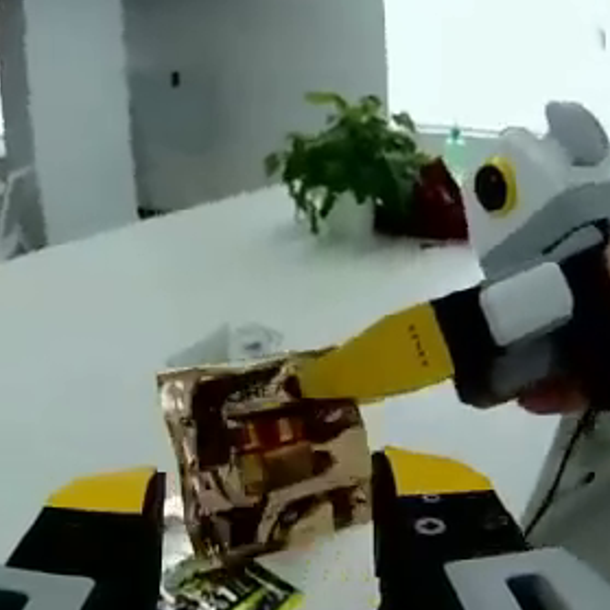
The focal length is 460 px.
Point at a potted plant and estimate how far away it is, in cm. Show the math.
Location: (364, 158)
Edge pixels: (297, 134), (408, 204)
Span in pixels = sqrt((408 - 297)^2 + (204 - 134)^2) = 131 px
True span: about 30.6 cm
Distance = focal length * true span / span in pixels = 460 * 30.6 / 131 = 107.5 cm
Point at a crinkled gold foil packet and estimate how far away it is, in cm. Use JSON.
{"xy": [276, 464], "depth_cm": 12.9}
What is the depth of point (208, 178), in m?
3.57
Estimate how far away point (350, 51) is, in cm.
254.4
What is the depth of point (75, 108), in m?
2.77
